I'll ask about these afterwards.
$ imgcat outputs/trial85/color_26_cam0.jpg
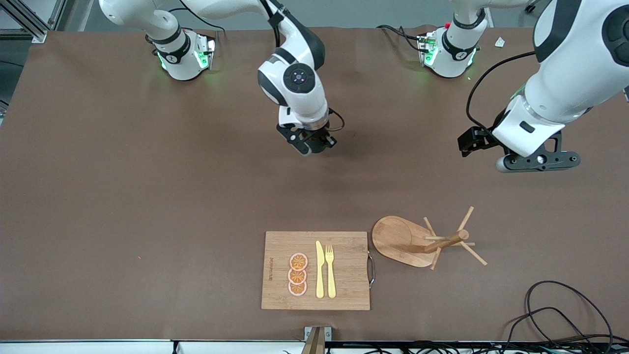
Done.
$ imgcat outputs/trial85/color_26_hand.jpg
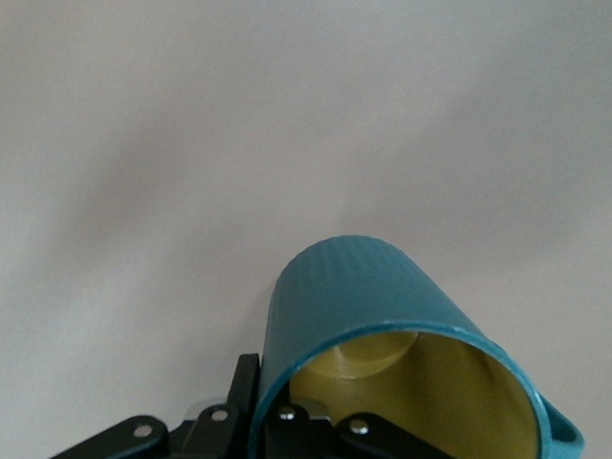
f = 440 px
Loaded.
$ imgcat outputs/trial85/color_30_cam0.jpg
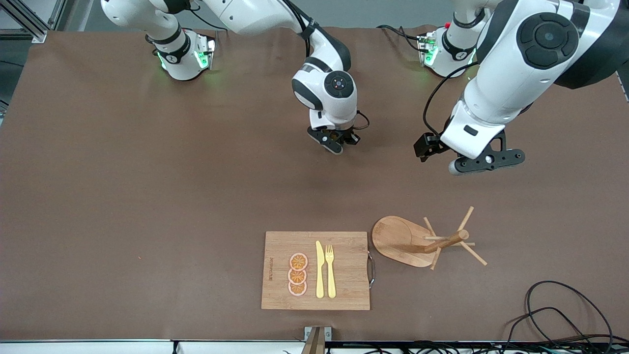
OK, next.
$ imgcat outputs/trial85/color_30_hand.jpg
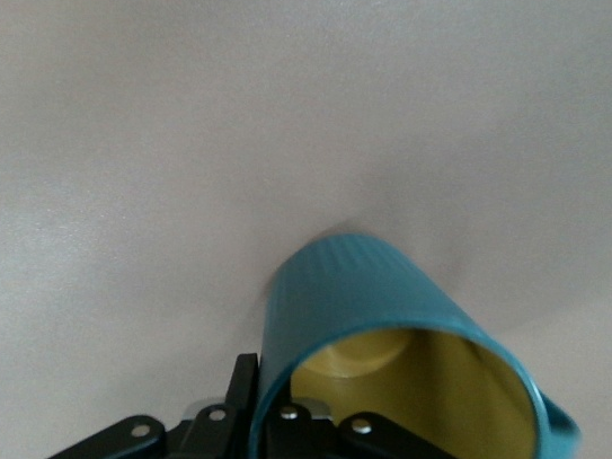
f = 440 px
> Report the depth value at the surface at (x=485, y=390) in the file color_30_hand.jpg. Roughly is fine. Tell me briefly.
The depth is 15 centimetres.
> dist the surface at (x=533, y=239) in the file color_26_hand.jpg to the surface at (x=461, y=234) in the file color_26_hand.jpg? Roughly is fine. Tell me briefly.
Best guess: 5 centimetres.
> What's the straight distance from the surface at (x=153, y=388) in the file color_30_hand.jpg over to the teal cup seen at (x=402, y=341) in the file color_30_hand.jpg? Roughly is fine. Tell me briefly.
Somewhere around 13 centimetres.
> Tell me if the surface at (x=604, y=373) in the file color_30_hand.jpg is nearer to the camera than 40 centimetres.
yep
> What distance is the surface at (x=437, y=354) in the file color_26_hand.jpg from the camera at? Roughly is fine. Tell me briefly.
Depth: 19 centimetres.
